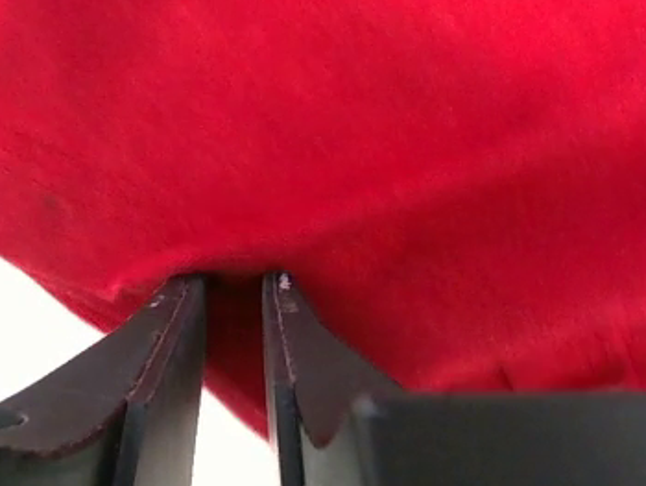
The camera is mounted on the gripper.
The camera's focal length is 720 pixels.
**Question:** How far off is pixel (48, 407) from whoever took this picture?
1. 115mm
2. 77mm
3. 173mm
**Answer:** 2

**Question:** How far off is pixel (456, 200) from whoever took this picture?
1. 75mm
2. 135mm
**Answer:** 2

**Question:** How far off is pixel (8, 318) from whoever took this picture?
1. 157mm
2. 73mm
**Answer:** 1

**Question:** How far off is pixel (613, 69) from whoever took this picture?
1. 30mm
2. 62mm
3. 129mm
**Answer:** 3

